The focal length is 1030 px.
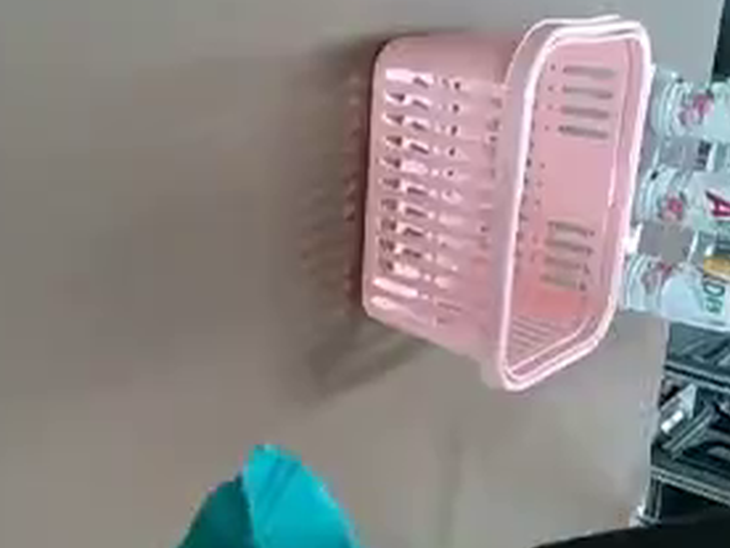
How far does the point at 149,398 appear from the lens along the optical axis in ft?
2.277

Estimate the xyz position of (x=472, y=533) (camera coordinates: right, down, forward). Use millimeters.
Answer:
(118, 290, 1139)

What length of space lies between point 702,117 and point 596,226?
349 mm

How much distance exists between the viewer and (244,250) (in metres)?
0.739

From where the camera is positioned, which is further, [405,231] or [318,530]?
[405,231]

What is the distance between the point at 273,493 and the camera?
158 millimetres

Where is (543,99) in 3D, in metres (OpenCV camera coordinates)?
(0.149, -0.146, 0.884)

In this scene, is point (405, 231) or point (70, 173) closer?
point (70, 173)

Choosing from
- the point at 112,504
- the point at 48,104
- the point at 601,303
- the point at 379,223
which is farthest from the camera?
the point at 601,303

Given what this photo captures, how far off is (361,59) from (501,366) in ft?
0.844

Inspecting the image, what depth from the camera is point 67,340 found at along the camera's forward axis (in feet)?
2.061

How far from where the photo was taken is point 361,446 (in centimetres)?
91.8

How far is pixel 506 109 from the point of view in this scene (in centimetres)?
72.0

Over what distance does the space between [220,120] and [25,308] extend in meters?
0.187

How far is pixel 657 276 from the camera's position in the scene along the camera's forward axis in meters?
1.232

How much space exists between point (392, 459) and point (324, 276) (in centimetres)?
23.6

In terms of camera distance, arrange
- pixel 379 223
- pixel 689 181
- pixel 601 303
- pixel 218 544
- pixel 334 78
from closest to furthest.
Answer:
pixel 218 544 → pixel 334 78 → pixel 379 223 → pixel 601 303 → pixel 689 181

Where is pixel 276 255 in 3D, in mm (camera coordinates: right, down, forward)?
(-67, -13, 770)

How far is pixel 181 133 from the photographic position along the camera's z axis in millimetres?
668

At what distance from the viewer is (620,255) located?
0.898 metres

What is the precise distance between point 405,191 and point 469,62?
11.3cm

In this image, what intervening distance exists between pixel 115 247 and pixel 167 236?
44mm

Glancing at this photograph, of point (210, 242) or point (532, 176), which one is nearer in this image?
point (210, 242)
